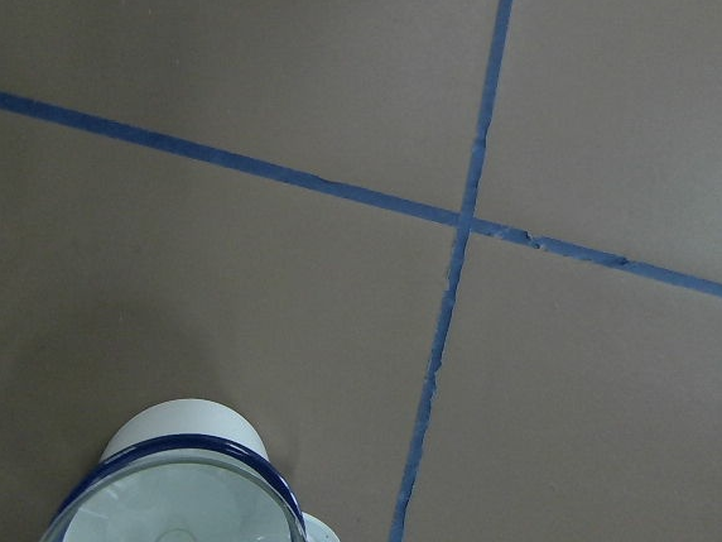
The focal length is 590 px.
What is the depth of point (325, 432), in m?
0.375
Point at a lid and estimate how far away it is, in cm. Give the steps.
Location: (173, 518)
Edge pixels: (70, 498), (293, 498)
Apparent size = 293 − 70 = 223 px
True size ≈ 10.1 cm
Distance from the camera = focal length × true size ÷ apparent size = 590 × 10.1 ÷ 223 = 26.7 cm
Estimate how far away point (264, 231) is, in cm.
36.4
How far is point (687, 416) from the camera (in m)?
0.444
